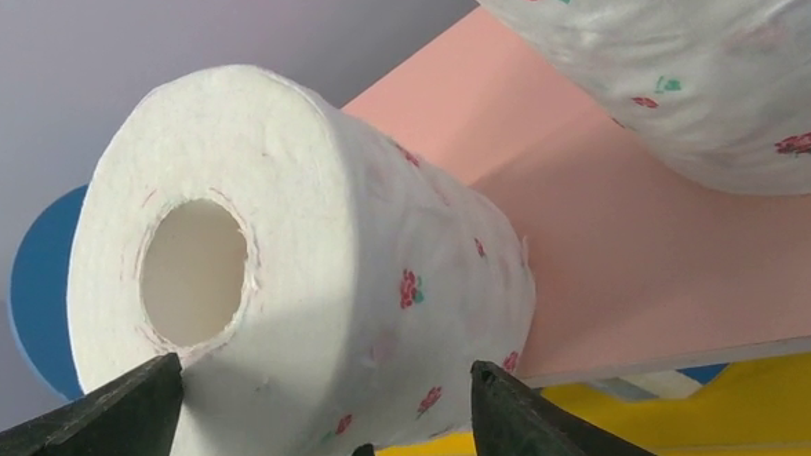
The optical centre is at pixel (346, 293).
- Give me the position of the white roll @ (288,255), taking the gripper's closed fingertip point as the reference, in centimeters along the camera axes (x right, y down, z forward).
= -0.7, -2.7, -1.2
